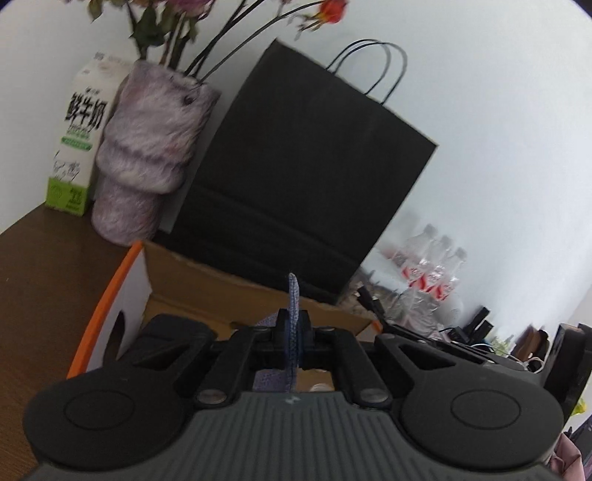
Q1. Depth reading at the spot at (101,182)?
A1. 31.1 centimetres or so.

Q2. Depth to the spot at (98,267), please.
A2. Estimated at 27.6 centimetres.

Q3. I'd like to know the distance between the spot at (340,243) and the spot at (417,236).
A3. Somewhere around 20.9 centimetres.

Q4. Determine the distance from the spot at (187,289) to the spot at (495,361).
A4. Approximately 32.4 centimetres.

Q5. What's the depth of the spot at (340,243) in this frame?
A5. It's about 37.0 centimetres away.

